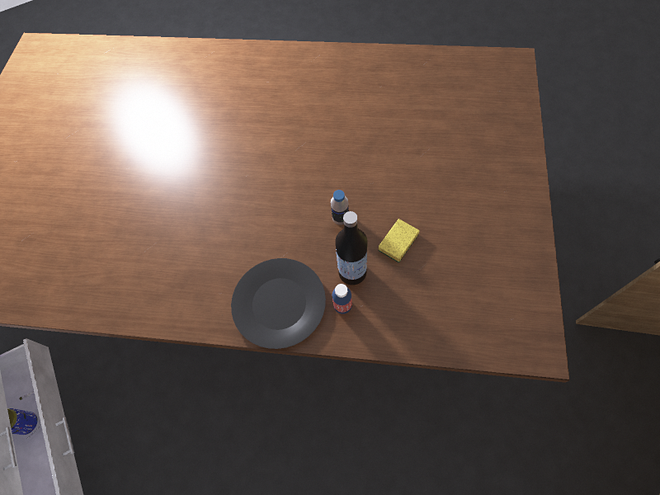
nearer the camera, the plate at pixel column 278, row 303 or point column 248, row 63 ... The plate at pixel column 278, row 303.
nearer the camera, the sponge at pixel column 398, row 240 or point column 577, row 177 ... The sponge at pixel column 398, row 240.
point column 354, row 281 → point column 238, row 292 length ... 31 cm.
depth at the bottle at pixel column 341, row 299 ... 113 cm.
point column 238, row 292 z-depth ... 124 cm.
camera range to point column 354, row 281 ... 122 cm.
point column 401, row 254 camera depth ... 125 cm.
